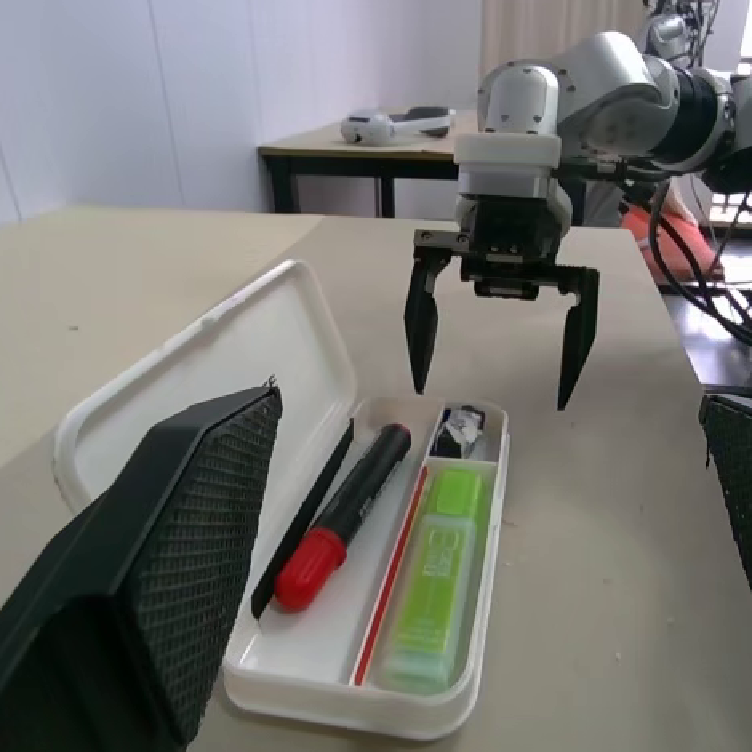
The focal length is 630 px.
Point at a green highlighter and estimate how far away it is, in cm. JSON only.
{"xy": [420, 658], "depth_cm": 21.4}
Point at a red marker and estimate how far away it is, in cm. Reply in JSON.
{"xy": [319, 554], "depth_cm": 24.7}
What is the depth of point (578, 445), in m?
0.343
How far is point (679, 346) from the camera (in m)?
0.456
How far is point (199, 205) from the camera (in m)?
1.080
